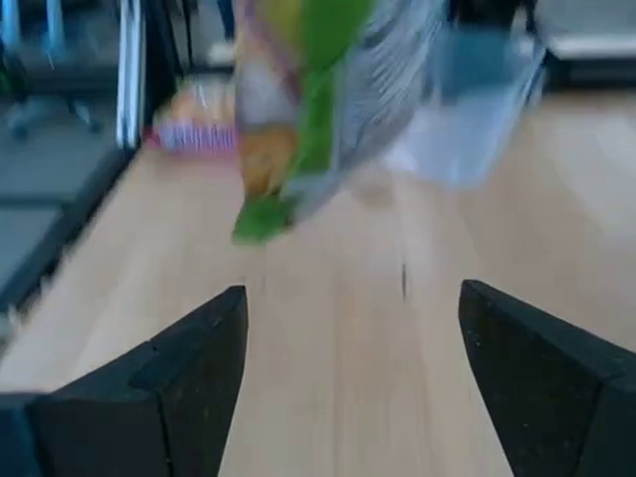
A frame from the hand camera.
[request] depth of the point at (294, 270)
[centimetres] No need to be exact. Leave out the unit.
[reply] 28
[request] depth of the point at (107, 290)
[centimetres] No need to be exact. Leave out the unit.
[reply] 27
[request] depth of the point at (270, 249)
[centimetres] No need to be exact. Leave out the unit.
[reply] 30
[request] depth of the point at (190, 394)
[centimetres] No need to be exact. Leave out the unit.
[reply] 7
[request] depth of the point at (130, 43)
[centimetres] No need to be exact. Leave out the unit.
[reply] 43
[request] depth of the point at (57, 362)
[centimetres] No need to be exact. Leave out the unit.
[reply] 23
